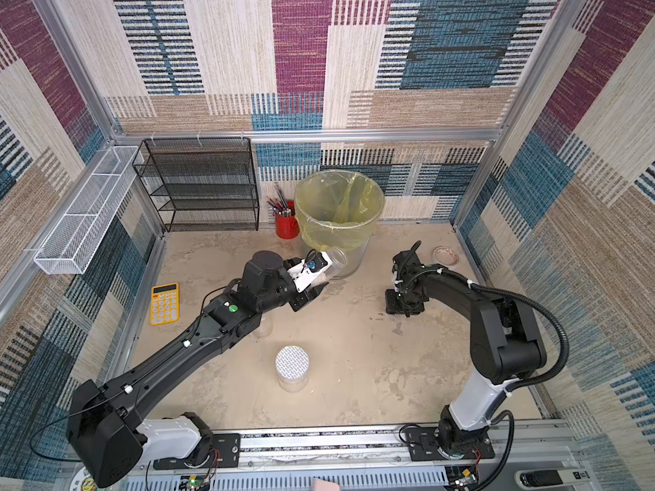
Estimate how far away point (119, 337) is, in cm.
99.1
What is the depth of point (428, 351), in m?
0.907
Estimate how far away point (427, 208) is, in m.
1.232
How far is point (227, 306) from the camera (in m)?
0.542
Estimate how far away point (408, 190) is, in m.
1.160
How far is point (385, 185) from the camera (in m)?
1.149
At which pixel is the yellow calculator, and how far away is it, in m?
(165, 299), 1.009 m
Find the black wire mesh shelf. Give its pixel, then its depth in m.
(195, 184), 1.123 m
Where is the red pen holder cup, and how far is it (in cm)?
(287, 229), 117.8 cm
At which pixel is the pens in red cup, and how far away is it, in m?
(284, 210), 1.045 m
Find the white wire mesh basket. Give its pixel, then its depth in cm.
(118, 167), 93.4 cm
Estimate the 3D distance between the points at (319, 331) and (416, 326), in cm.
30.1
